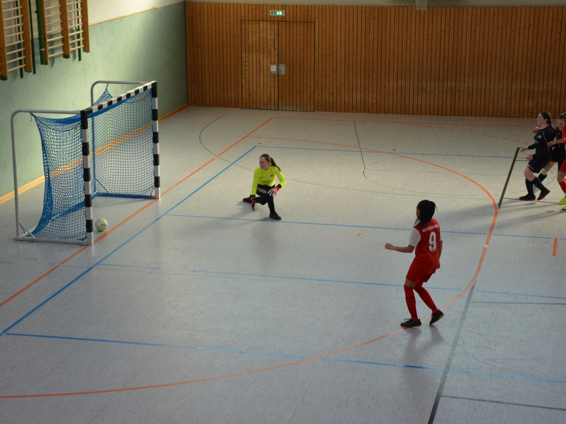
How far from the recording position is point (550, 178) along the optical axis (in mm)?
13050

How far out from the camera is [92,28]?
14.4 metres

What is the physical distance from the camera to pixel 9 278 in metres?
8.73

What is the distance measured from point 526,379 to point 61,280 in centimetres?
554

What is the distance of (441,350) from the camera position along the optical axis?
7.02 m

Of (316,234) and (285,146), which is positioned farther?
(285,146)

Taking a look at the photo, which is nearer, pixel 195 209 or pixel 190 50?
pixel 195 209

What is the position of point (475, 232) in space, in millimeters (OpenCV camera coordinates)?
(2837, 306, 10250)

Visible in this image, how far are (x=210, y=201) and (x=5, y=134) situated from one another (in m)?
3.67

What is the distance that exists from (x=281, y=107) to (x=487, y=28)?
582cm

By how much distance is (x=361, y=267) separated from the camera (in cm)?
905

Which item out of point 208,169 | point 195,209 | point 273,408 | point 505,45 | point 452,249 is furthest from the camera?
point 505,45

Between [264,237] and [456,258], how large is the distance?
273 cm

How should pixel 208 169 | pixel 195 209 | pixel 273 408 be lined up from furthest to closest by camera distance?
pixel 208 169 → pixel 195 209 → pixel 273 408

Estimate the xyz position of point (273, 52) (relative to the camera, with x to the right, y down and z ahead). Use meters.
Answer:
(-0.25, -4.34, 18.95)

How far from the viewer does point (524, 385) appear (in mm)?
6378

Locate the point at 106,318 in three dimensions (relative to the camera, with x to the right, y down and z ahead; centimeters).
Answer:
(-195, 118, 770)

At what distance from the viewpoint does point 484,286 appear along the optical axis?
8.45 metres

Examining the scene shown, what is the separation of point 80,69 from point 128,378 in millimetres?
9074

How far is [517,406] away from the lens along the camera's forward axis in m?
6.08

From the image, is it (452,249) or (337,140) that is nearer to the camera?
(452,249)

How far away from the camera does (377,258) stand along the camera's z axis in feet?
30.7

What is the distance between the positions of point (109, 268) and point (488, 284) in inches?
189
